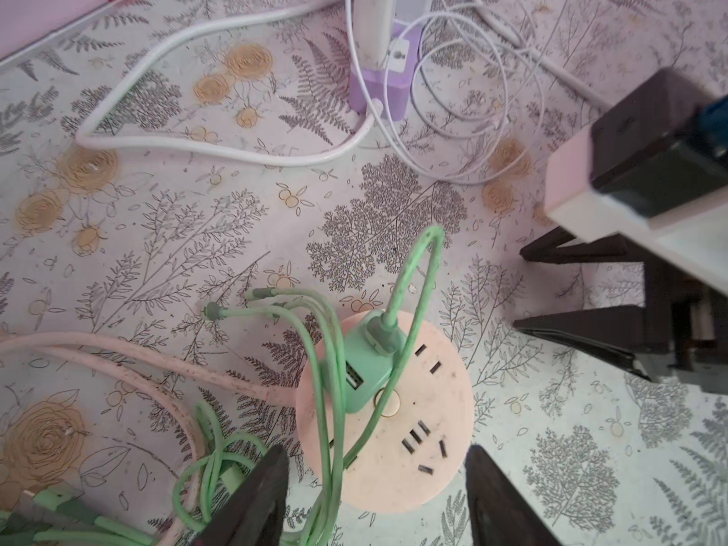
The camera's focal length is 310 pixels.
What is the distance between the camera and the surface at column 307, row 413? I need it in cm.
15.6
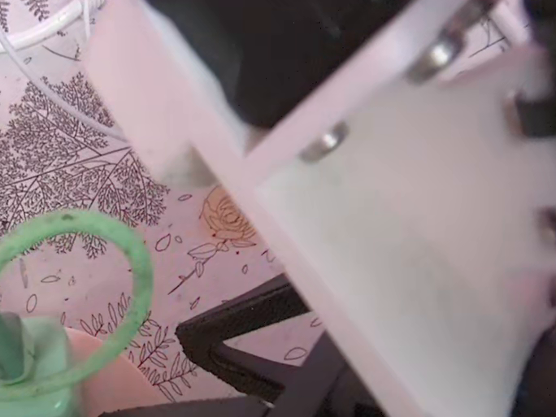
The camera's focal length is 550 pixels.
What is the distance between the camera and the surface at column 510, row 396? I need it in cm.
9.1
